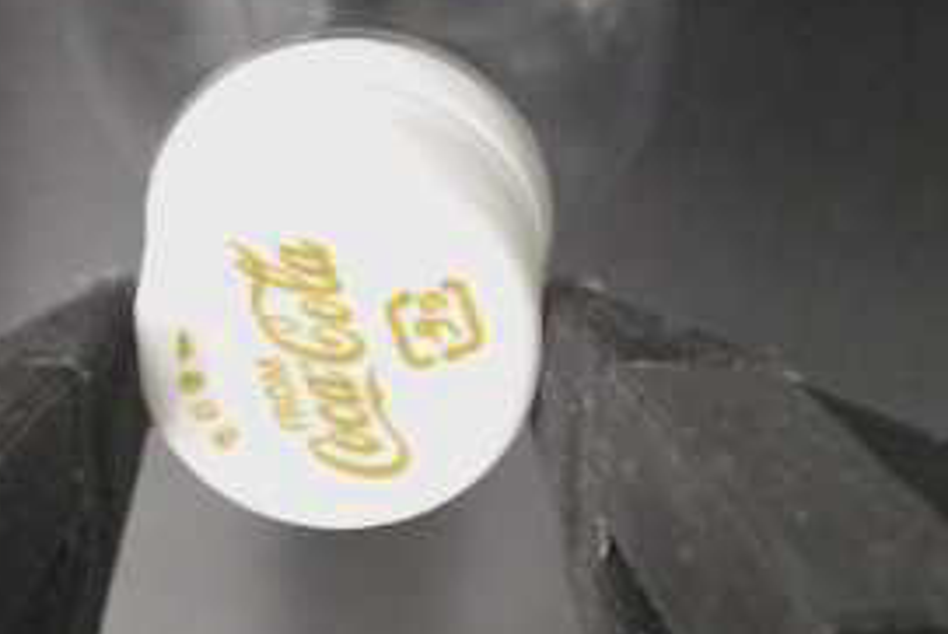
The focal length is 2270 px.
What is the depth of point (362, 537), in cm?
39.7
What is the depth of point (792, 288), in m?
0.376
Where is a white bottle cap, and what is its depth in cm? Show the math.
Pixel: (348, 324)
Edges: (324, 526), (357, 37)
Size in the image = √((357 − 324)² + (526 − 37)²) = 490 px
True size ≈ 3.9 cm
Distance = focal length × true size ÷ size in the image = 2270 × 3.9 ÷ 490 = 18.1 cm
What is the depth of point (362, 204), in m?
0.171
